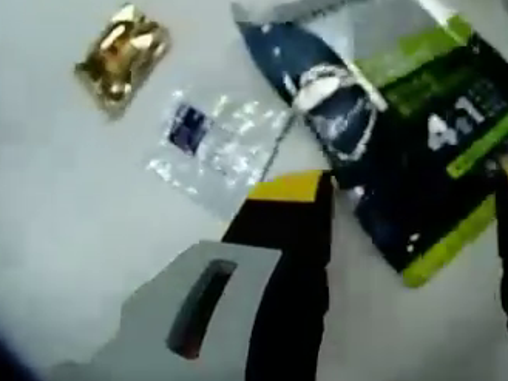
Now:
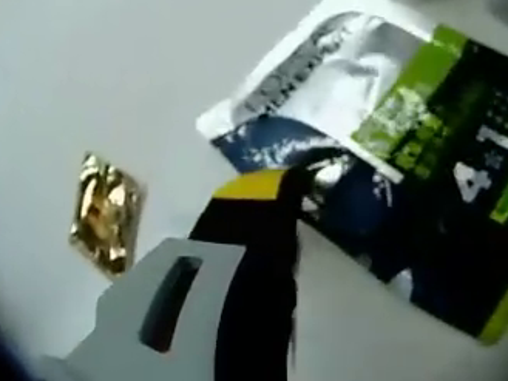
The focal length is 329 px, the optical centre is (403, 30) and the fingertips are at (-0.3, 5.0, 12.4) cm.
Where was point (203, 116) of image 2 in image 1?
[237, 8]
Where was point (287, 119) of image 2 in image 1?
[309, 33]
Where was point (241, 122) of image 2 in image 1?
[268, 21]
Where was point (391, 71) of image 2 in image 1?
[403, 32]
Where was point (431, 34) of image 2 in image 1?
[444, 21]
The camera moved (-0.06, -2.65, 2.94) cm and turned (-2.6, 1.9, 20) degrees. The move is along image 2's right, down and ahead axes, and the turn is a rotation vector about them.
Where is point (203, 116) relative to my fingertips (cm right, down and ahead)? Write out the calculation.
In image 1: (237, 8)
Lens distortion: too large to triangulate
Depth ~ 13.8 cm
Right of the camera ~ -10.1 cm
Down from the camera ~ 4.3 cm
Offset = (right, down, depth) - fingertips = (-10.1, 4.3, 13.8) - (-0.3, 5.0, 12.4) = (-9.8, -0.7, 1.4) cm
Would closing now pinch that exact spot? no
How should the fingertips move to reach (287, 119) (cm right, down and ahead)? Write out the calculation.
In image 1: (309, 33)
Lens distortion: large, but it mostly cancels out here
Without the rotation = (309, 33) rotated by (2.6, -1.9, -20) degrees = (302, 52)
Disparity in y = 52 - 119 = -67 px
Pixels from centre = 52 - 30 = 22 px
Depth = (focal length * move down - pixels from centre * move ahead) / disparity = (329 * (-2.65) - 22 * 2.94) / (-67) = (-871.85 - 64.68) / (-67) = -936.53 / (-67) = 14.0 cm
Right of the camera ~ -5.3 cm
Down from the camera ~ 4.1 cm
Offset = (right, down, depth) - fingertips = (-5.3, 4.1, 14.0) - (-0.3, 5.0, 12.4) = (-5.0, -0.9, 1.6) cm
Would closing now pinch that exact spot? no
